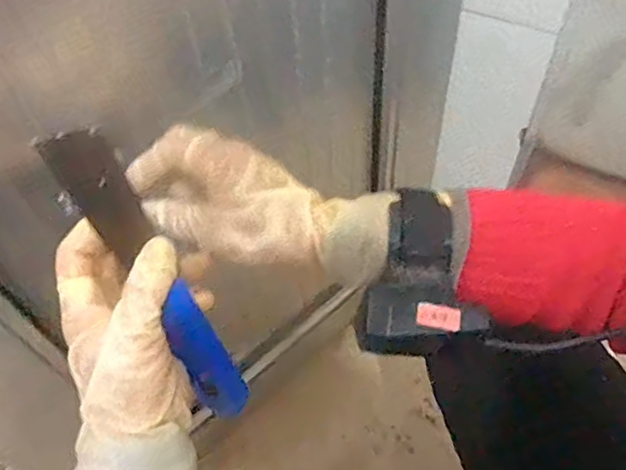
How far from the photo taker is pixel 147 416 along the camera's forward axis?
0.289m

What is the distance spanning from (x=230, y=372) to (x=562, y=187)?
2.782 ft

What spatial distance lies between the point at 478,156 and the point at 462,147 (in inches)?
0.97

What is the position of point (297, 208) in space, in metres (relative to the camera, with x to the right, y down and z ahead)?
(-0.009, -0.015, 0.330)

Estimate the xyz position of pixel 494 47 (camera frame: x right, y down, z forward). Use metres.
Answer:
(0.182, -0.188, 0.594)

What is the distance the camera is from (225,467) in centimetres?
77.2

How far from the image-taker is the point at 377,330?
12.07 inches

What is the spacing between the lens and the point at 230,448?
78.6 centimetres

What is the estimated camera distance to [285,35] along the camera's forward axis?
0.440 metres

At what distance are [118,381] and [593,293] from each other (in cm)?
25.2

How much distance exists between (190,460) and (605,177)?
92.9 centimetres

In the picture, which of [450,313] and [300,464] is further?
[300,464]

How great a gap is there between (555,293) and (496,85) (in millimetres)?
369

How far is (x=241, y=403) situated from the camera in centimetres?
34.4

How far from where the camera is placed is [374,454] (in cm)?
78.8

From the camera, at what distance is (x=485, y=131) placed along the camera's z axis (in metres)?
0.681

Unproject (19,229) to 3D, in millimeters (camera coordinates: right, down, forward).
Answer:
(-184, -3, 369)

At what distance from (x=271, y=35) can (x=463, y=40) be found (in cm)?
24.9

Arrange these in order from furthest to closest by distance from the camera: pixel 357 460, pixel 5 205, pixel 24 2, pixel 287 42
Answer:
1. pixel 357 460
2. pixel 287 42
3. pixel 5 205
4. pixel 24 2

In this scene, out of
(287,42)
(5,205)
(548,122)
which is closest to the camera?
(5,205)

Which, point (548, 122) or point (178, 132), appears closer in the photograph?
point (178, 132)

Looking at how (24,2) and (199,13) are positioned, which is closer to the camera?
(24,2)

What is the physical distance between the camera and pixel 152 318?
0.944ft
